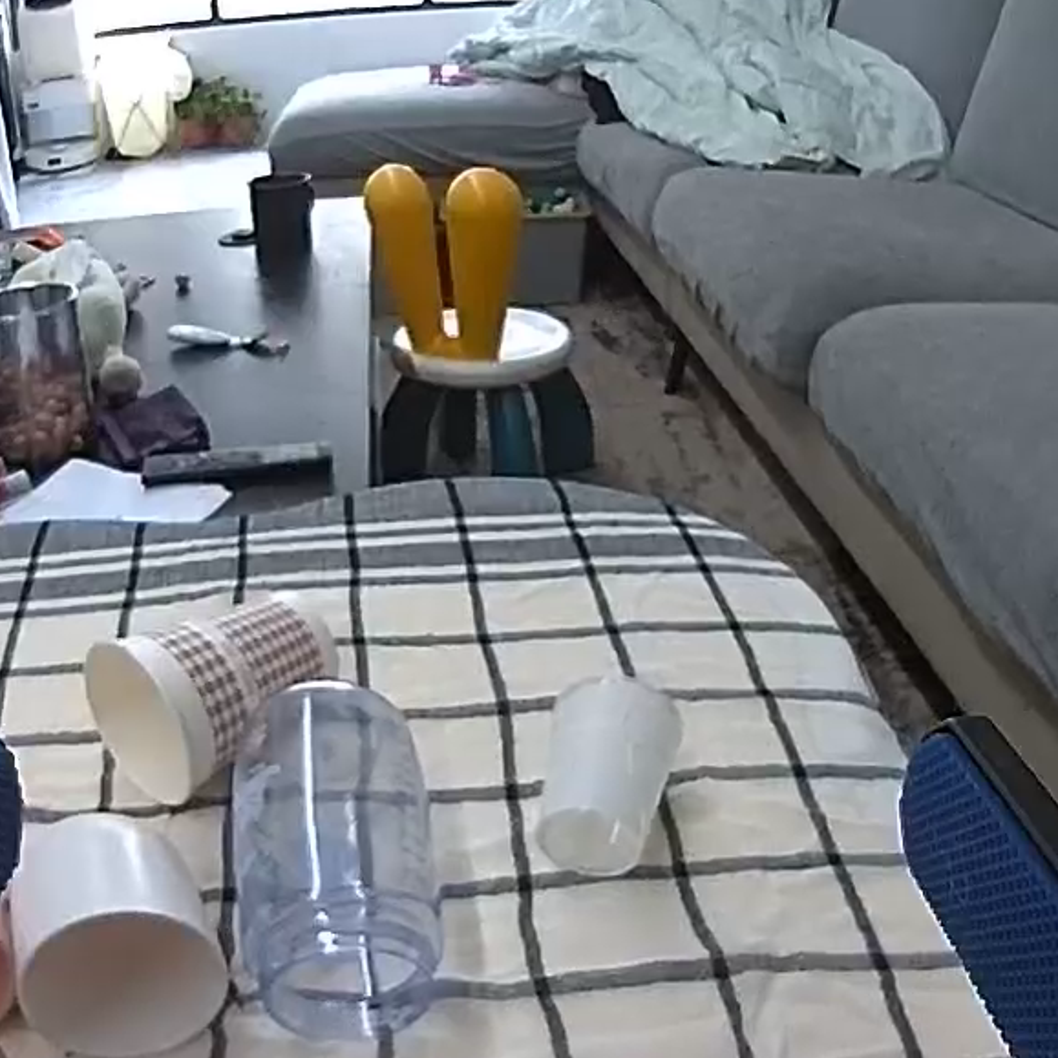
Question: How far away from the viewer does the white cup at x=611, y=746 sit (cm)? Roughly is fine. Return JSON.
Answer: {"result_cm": 40}

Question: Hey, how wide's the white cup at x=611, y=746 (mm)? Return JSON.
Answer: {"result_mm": 44}

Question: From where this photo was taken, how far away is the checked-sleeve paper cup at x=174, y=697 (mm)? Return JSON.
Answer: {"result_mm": 413}

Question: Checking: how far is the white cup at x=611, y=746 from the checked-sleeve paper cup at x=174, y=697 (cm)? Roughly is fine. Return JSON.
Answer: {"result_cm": 17}

